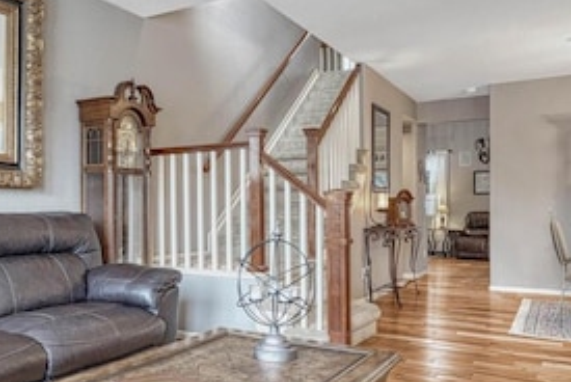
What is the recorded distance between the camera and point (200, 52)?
575 cm

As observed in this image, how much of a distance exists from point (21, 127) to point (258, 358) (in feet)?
7.58

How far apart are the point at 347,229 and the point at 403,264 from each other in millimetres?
4082

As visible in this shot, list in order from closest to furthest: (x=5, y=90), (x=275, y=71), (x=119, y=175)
(x=5, y=90)
(x=119, y=175)
(x=275, y=71)

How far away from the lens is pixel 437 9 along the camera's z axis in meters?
4.73

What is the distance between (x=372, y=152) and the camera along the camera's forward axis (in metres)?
6.83

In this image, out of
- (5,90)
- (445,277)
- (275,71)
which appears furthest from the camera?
(445,277)

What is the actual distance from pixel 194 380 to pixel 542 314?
195 inches

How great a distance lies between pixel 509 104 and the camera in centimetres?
746

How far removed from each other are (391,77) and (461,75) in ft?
2.46

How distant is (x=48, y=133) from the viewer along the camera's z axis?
357 cm

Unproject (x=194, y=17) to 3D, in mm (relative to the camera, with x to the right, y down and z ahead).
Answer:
(-920, -1662, 5578)

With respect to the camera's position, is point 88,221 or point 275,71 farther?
point 275,71

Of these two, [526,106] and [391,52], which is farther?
[526,106]

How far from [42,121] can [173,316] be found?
1506 millimetres

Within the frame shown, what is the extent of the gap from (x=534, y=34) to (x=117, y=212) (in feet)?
12.8

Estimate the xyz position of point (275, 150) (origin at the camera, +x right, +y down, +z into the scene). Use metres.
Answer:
(-0.17, -0.44, 6.60)

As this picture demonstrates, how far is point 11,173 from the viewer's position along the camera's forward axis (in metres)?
3.23

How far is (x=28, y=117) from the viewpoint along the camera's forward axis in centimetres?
334

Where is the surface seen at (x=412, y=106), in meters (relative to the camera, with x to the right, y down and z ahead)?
(1.68, -1.16, 8.71)

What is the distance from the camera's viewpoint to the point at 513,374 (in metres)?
3.65

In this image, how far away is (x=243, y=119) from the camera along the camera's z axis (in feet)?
21.3

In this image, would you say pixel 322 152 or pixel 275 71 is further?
pixel 275 71
